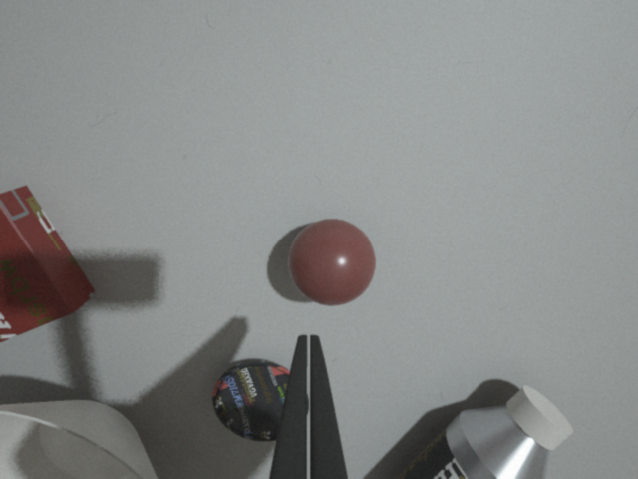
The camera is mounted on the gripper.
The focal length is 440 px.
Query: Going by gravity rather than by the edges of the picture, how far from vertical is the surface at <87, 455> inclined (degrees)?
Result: about 90°
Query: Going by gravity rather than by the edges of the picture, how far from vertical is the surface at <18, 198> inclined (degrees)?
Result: about 0°
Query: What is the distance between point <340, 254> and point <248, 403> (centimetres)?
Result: about 13 centimetres
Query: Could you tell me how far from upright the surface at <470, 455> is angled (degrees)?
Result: about 29°
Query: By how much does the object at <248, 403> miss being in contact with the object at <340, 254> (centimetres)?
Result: about 5 centimetres
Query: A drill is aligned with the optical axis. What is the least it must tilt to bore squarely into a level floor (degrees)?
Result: about 19°
